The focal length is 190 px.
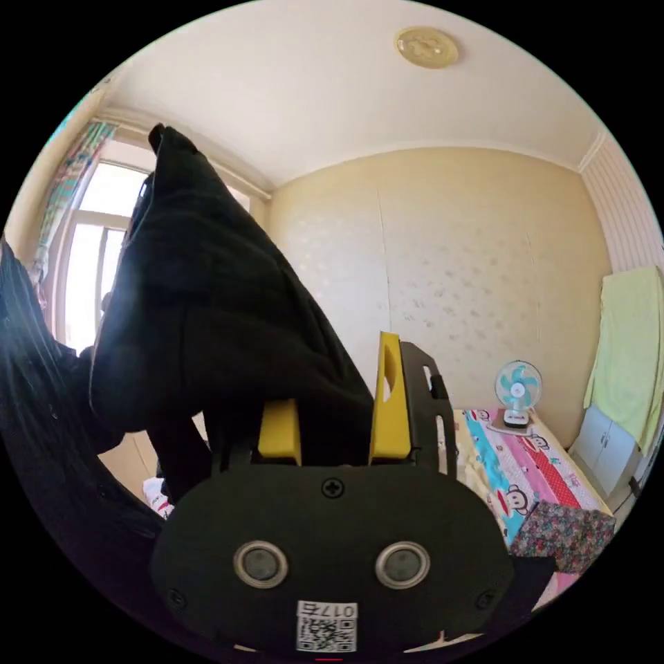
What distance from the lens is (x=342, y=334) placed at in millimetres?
1834

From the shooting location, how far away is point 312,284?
1.93 m

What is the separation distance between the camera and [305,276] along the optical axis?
1.93 m
